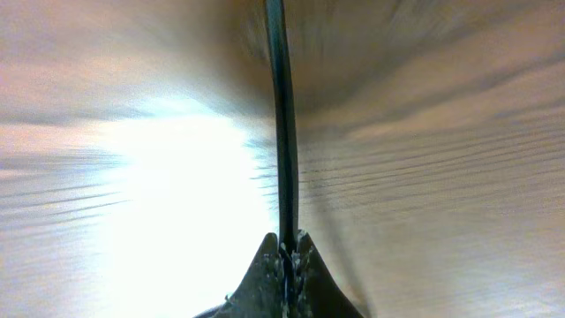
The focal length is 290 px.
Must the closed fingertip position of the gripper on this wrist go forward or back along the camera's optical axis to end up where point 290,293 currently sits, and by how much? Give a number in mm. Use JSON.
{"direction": "back", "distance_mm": 32}

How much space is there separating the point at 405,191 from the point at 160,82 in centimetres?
12.8

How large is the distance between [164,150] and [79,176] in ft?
0.133

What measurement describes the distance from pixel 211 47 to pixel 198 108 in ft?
0.083

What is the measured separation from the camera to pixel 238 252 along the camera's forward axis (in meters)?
0.155

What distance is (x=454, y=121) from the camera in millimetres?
136

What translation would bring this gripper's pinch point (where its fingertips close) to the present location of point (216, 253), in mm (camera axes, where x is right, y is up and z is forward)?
(-34, -16, 59)

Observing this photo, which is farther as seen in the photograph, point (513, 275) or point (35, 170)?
point (513, 275)

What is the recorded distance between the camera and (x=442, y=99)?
13.0 cm

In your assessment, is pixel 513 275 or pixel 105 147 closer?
pixel 105 147

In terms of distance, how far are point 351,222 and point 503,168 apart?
85 mm

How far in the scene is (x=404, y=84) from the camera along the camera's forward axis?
0.412 ft

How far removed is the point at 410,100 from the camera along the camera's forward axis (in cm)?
12.9

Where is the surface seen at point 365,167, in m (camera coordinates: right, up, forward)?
(0.042, -0.005, 0.141)

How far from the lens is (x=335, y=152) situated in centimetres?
13.6

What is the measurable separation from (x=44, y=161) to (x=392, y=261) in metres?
0.186

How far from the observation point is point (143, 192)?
0.134 meters

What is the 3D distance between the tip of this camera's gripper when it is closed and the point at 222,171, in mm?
55

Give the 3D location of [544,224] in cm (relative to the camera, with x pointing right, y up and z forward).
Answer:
(15.9, -4.0, 17.1)

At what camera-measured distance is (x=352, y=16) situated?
0.366 feet

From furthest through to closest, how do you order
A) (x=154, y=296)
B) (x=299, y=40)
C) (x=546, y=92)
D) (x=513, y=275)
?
(x=513, y=275), (x=154, y=296), (x=546, y=92), (x=299, y=40)

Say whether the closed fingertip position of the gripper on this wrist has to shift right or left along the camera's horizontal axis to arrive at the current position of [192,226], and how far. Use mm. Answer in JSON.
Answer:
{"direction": "left", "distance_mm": 44}

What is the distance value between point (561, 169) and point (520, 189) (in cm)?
2.3

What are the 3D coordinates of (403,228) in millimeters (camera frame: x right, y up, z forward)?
(70, -40, 161)

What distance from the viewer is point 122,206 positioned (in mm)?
136

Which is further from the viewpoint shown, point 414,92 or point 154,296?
point 154,296

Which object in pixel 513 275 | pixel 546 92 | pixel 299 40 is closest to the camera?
pixel 299 40
